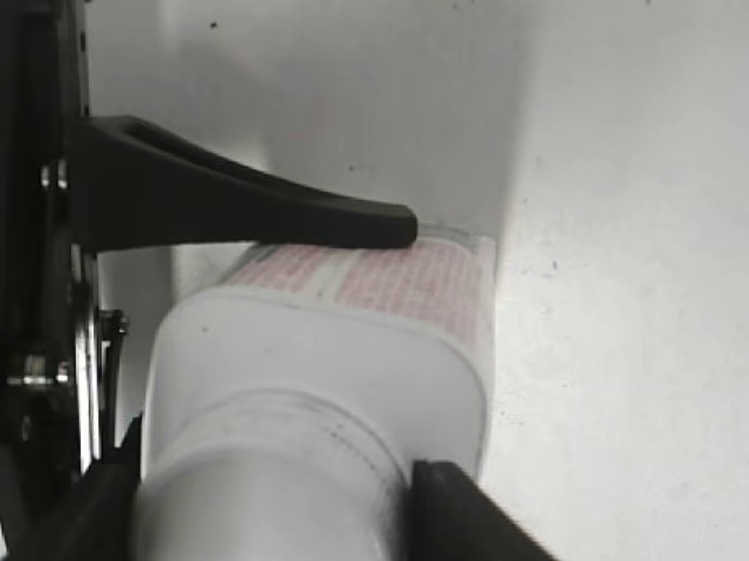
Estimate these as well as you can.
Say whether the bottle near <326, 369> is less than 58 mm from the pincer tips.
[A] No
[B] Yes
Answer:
[B]
